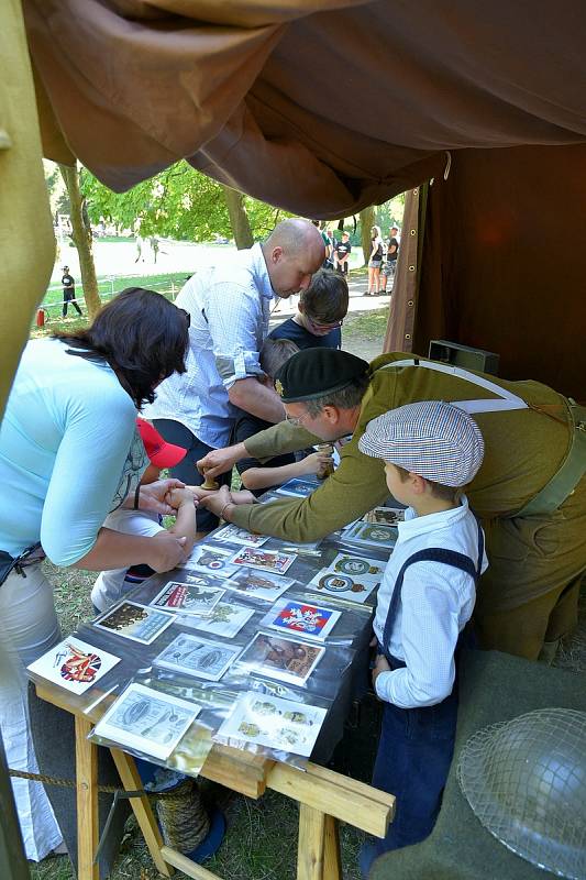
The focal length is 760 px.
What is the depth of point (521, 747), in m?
1.459
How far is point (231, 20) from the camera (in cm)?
114.2
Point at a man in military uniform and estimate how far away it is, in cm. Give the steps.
Pixel: (498, 491)
Edge pixels: (277, 392), (584, 547)
Size in pixels = √((584 - 277)² + (547 - 392)²) = 344 px
Real size ≈ 90.9 cm
Depth = focal length × real size / size in pixels = 760 × 90.9 / 344 = 200.8 cm
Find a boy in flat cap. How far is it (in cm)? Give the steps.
Pixel: (421, 605)
Edge pixels: (408, 843), (434, 400)
Size in pixels = √((434 - 408)² + (843 - 400)²) = 444 px
Real size ≈ 97.0 cm
Depth = focal length × real size / size in pixels = 760 × 97.0 / 444 = 166.0 cm
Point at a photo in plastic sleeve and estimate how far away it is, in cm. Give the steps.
Pixel: (273, 724)
Edge pixels: (225, 719), (320, 728)
Size in pixels = √((320 - 225)² + (728 - 719)²) = 95 px
Real size ≈ 18.8 cm
Depth = focal length × real size / size in pixels = 760 × 18.8 / 95 = 150.4 cm
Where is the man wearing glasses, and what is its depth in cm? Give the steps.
Pixel: (318, 314)
Edge pixels: (297, 347), (341, 276)
Size in pixels = √((341 - 297)² + (347 - 276)²) = 84 px
Real size ≈ 31.2 cm
Depth = focal length × real size / size in pixels = 760 × 31.2 / 84 = 282.3 cm
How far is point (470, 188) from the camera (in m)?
4.038
